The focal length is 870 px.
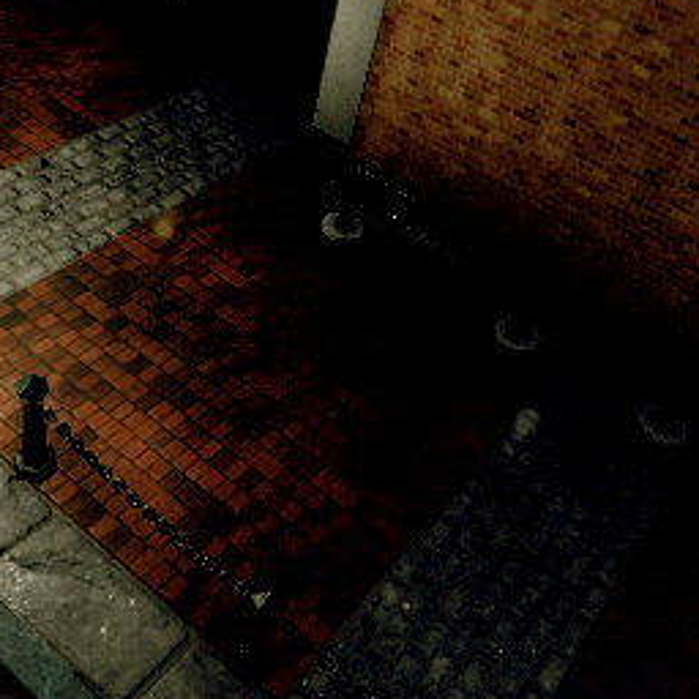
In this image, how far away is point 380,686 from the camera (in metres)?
5.46

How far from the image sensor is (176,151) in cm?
891

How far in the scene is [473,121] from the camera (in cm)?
790

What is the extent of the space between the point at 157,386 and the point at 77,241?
5.88ft

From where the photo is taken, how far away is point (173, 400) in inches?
263

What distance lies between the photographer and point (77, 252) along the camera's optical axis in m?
7.54

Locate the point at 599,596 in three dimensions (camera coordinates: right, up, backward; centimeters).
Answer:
(173, -171, -626)

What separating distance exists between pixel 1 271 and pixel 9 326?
24.7 inches

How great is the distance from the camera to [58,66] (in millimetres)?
9597

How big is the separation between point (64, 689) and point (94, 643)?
31 cm

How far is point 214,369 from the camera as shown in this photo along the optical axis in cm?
697

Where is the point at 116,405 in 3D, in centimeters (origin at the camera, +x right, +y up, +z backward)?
(-177, -40, -651)

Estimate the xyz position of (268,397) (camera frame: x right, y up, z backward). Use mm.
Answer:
(-654, -357, -6899)

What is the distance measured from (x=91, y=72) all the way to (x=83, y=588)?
6376mm

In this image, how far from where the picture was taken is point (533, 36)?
7.17 metres

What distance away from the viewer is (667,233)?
7381 millimetres

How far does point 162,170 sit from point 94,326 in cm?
228
